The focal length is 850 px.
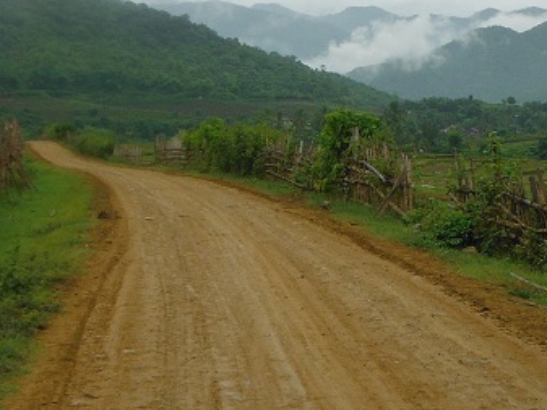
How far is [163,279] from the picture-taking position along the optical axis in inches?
465

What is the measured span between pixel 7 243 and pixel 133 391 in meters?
10.6

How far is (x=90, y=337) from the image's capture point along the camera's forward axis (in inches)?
349

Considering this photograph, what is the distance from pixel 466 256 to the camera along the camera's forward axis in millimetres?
13333

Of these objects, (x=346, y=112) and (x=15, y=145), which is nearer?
(x=346, y=112)

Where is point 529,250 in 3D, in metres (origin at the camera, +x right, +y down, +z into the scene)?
(3.84, 0.69, 12.58)

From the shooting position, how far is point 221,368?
297 inches

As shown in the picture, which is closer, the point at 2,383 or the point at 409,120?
the point at 2,383

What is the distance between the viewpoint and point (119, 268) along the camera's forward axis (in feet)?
42.1

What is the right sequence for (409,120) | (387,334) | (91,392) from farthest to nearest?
(409,120), (387,334), (91,392)

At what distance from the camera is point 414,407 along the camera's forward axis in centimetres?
639

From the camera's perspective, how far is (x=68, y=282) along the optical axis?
39.1ft

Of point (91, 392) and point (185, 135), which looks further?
point (185, 135)

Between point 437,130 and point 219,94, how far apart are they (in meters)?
24.4

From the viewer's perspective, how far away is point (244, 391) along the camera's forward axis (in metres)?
6.91

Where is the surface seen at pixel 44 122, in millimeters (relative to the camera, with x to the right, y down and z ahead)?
(-15539, -5753, 60034)

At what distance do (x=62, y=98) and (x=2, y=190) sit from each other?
3943cm

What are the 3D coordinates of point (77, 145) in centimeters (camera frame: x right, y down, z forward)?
(-1183, -373, 5323)

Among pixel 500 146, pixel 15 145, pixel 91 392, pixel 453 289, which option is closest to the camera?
pixel 91 392

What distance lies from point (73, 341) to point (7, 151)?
1940 cm

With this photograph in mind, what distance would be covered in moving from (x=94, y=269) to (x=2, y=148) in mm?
14558

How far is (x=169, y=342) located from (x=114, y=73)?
65.7 meters

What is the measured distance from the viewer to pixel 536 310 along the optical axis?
966 cm
